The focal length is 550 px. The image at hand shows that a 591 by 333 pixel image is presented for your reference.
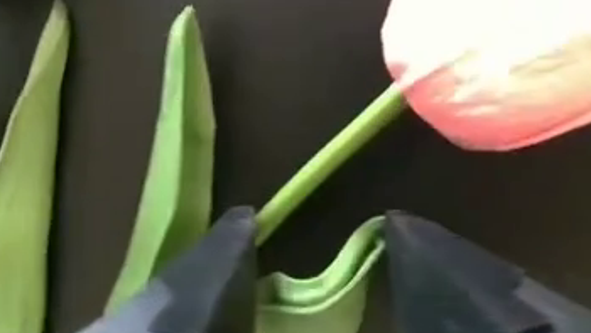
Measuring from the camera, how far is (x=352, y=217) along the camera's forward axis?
11.2cm

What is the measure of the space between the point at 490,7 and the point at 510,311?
0.134ft

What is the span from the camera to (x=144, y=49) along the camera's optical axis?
0.368ft

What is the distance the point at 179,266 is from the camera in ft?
0.254

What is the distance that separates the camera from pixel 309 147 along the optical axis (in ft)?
0.361

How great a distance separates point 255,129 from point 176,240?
27mm

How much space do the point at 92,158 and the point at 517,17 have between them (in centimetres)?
9.1

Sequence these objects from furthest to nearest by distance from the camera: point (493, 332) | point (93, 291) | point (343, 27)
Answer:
point (93, 291), point (343, 27), point (493, 332)

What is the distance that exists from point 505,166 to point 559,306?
0.130 ft

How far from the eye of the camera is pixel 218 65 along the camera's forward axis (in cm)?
11.0

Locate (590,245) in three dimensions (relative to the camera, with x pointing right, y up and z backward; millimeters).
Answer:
(54, -15, -104)

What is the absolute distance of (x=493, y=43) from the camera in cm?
7.6

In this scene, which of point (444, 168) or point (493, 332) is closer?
point (493, 332)

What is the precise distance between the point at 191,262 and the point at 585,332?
0.163ft

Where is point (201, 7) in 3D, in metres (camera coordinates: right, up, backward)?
(-0.019, 0.032, -0.107)

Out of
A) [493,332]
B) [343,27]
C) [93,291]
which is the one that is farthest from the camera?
[93,291]

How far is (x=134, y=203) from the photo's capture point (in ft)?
0.402

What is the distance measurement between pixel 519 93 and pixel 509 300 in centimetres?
2.8

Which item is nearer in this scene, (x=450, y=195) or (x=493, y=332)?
(x=493, y=332)

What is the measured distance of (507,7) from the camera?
0.248 ft

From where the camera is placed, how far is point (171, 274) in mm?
75

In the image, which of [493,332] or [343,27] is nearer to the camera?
[493,332]

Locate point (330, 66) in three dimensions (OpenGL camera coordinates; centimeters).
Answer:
(0.7, 1.9, -10.5)
